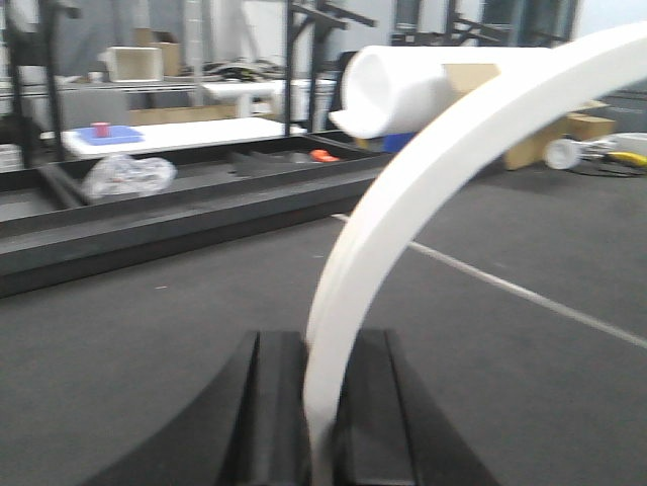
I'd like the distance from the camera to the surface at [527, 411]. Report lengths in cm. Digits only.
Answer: 60.7
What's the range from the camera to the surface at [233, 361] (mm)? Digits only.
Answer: 105
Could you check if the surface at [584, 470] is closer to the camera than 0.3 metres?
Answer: no
